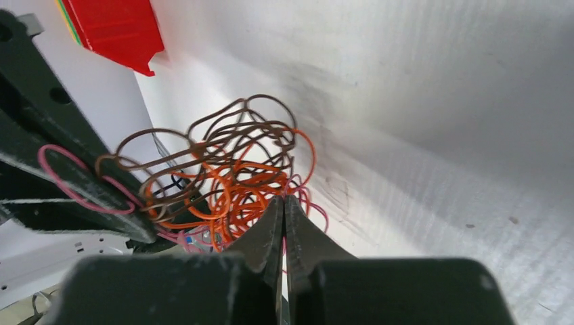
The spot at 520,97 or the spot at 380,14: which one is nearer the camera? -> The spot at 520,97.
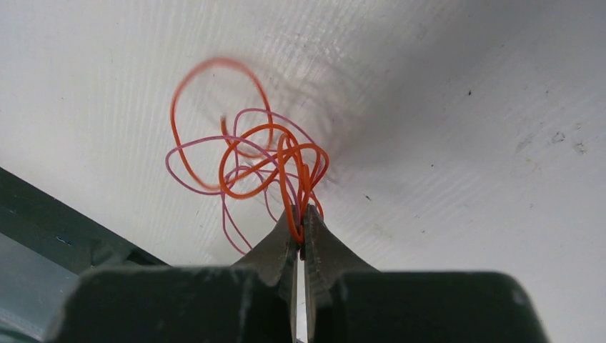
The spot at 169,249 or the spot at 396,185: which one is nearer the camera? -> The spot at 396,185.
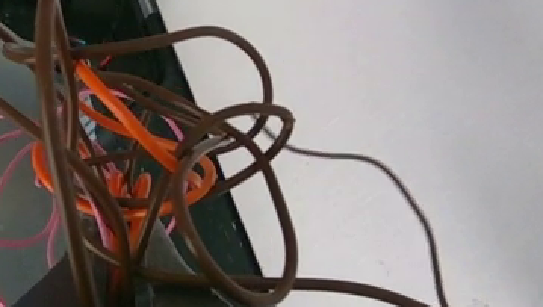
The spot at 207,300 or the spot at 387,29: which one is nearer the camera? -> The spot at 207,300.
